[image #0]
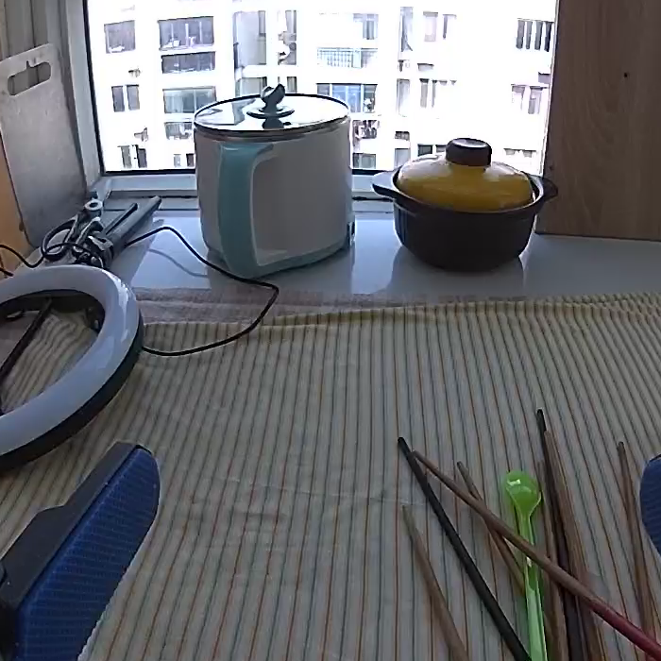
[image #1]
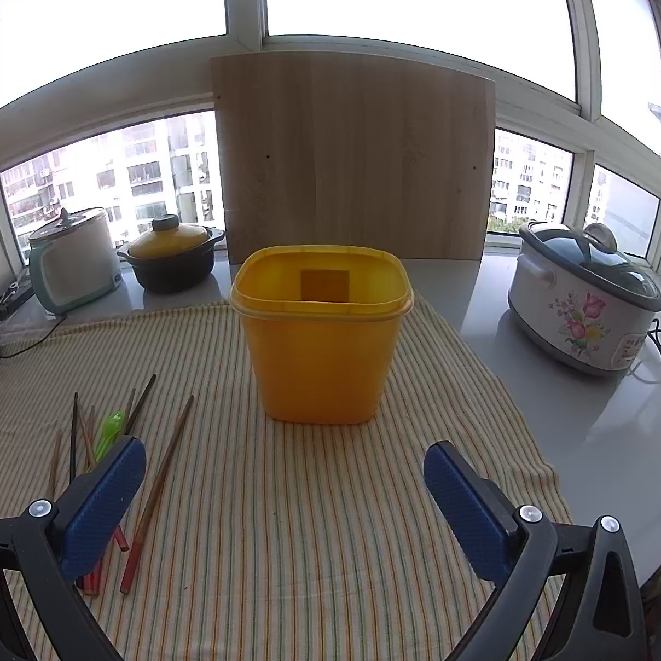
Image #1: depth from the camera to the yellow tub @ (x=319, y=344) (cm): 25.1
